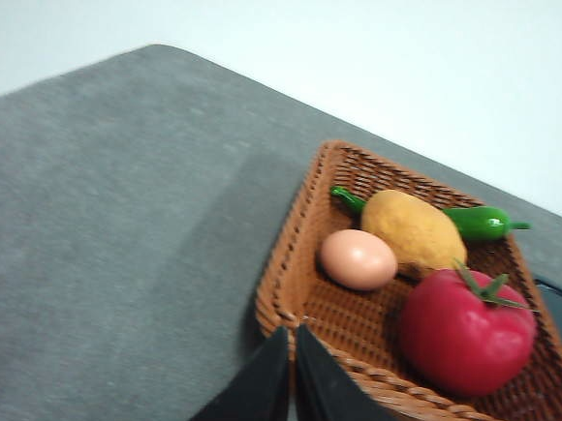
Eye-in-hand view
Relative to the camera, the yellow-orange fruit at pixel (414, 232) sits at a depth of 34.2 cm.
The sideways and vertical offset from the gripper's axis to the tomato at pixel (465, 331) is 9.5 cm right and 6.6 cm down.
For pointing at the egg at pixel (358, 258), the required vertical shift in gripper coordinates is down.
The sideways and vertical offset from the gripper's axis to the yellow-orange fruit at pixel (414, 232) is 9.4 cm right and 4.9 cm down.
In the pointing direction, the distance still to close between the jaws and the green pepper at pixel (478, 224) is 26.5 cm.
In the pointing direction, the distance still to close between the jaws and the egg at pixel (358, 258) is 18.0 cm.
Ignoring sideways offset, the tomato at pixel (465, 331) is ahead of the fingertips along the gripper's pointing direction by 10.6 cm.
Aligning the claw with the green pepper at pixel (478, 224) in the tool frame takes 16.4 cm right and 5.9 cm down.
